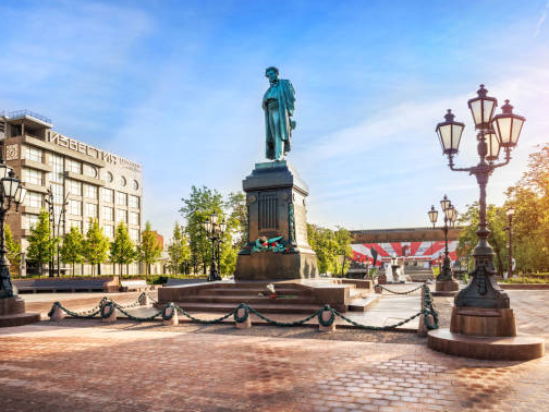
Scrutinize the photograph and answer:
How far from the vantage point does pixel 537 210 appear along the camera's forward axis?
113 ft

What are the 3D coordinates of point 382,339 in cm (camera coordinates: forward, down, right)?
(931, 288, 234)

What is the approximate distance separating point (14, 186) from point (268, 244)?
28.6 ft

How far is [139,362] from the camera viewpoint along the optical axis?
750 centimetres

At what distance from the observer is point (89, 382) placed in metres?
6.32

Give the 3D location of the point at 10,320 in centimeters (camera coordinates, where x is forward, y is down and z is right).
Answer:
(1250, 331, -760)

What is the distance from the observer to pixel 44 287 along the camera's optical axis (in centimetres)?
3500

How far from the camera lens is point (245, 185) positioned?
17680 mm

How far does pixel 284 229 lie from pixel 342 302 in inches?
179

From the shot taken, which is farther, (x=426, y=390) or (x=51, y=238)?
(x=51, y=238)

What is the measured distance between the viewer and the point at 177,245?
185ft

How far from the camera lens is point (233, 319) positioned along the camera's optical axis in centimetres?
1233

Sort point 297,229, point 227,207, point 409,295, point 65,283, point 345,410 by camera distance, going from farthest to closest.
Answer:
point 227,207 → point 65,283 → point 409,295 → point 297,229 → point 345,410

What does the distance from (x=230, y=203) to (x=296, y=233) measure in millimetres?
29874

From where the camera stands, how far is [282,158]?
1854 centimetres

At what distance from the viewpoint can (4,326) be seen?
40.8ft

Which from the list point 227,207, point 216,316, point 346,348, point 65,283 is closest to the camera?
point 346,348

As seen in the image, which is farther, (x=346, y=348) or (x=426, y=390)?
(x=346, y=348)

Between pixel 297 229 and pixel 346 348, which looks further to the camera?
pixel 297 229

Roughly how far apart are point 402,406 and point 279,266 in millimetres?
11509

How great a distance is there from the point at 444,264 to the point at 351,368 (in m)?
16.8

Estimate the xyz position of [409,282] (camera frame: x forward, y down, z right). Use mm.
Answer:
(40662, 7243, 12690)

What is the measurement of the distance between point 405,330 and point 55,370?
7.39 m
